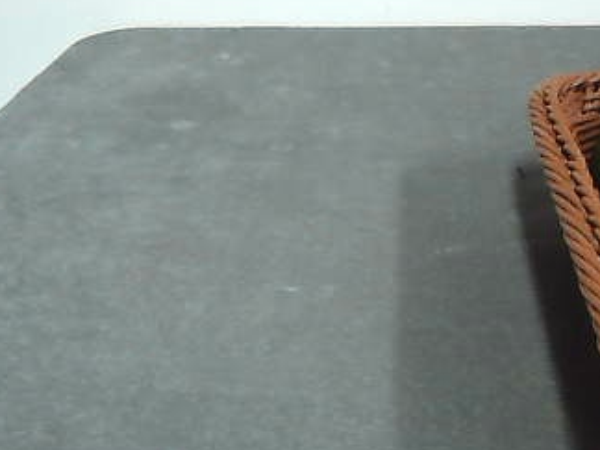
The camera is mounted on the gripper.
Question: what depth is the spot at [556, 415] at
Round it. Reply in plain English.
Answer: I'd estimate 30 cm.

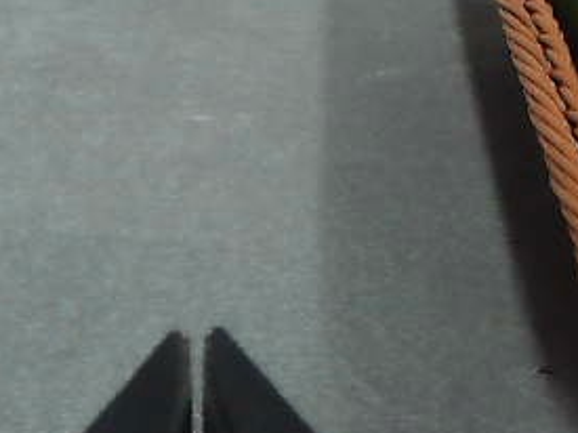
Question: what depth is the spot at [202, 370] at
Round it. Reply in plain English.
Answer: I'd estimate 27 cm.

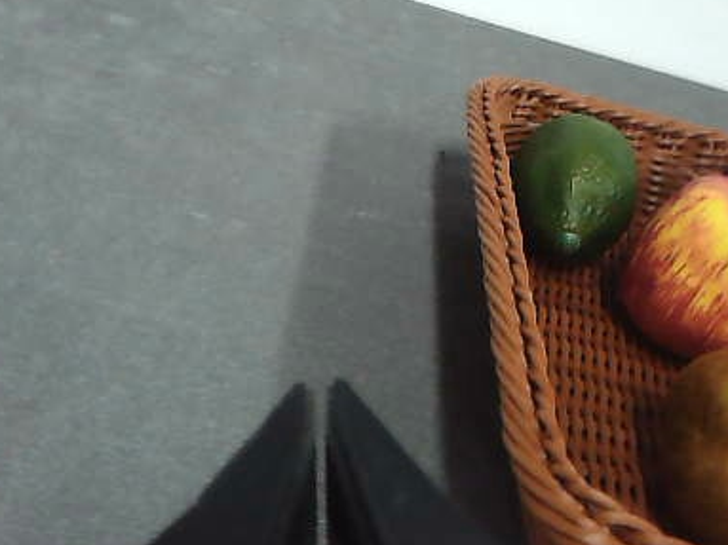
Question: what depth is the red-and-yellow apple located at [727, 263] at
Round it. Reply in plain English.
Answer: I'd estimate 33 cm.

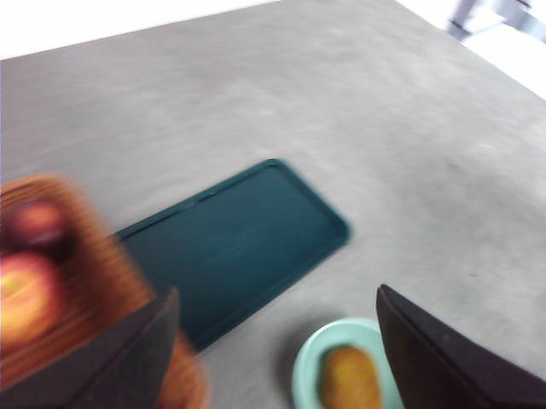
Question: what depth is the spot at [465, 190] at
Round it. Reply in plain English.
Answer: I'd estimate 60 cm.

